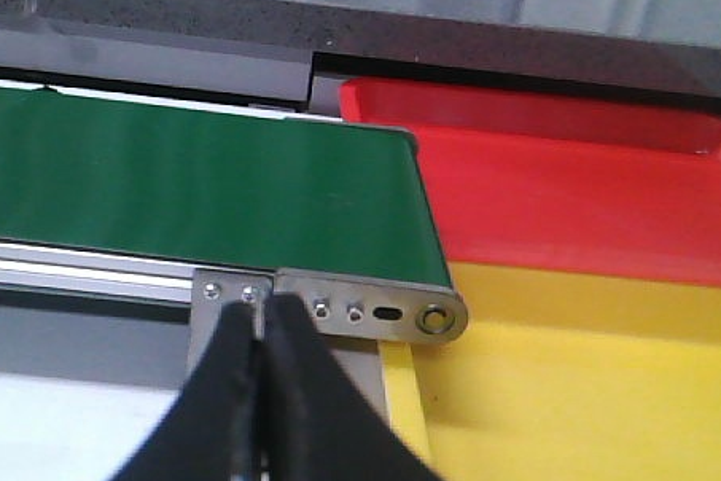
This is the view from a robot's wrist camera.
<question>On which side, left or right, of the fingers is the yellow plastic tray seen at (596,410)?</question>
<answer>For the yellow plastic tray seen at (596,410), it's right.</answer>
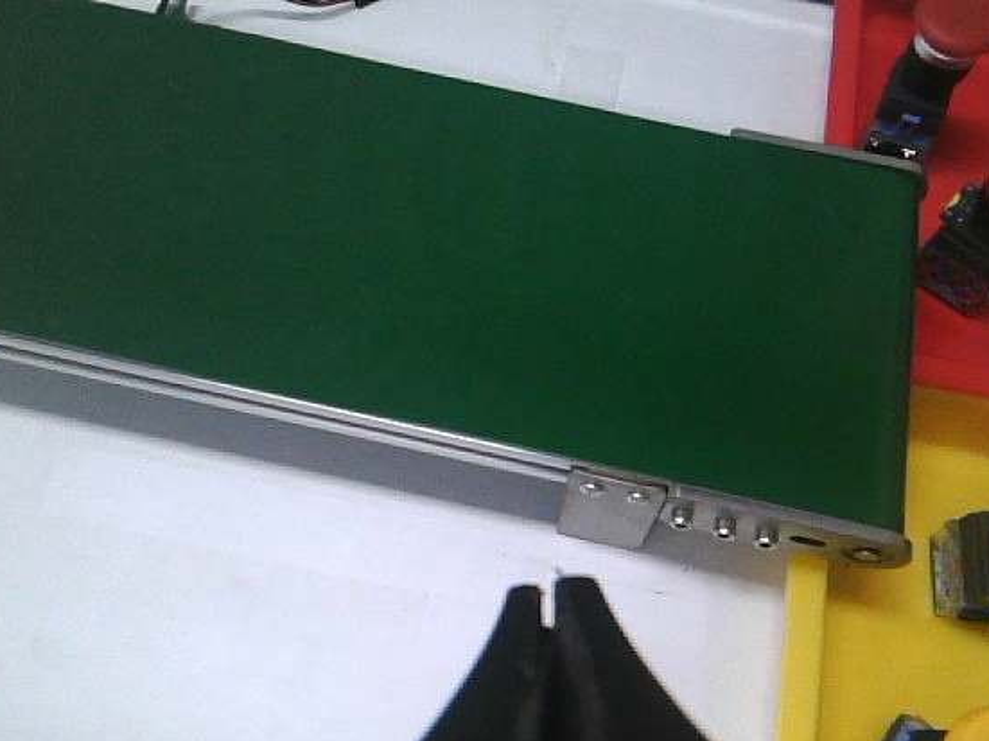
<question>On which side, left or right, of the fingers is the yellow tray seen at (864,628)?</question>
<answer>For the yellow tray seen at (864,628), it's right.</answer>
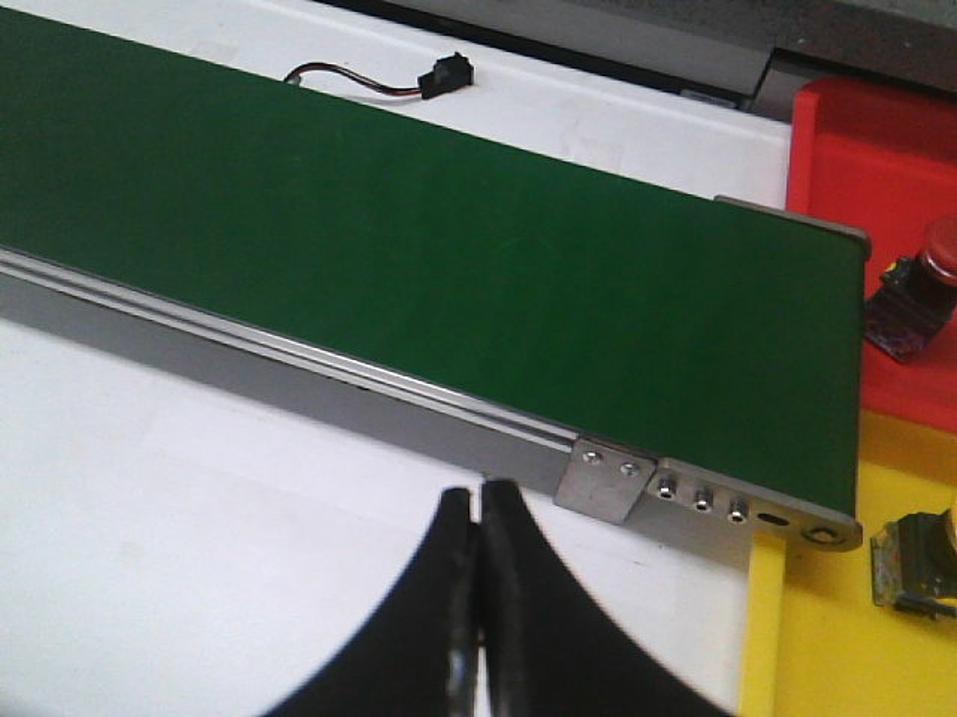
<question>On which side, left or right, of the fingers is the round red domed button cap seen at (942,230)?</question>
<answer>For the round red domed button cap seen at (942,230), it's right.</answer>
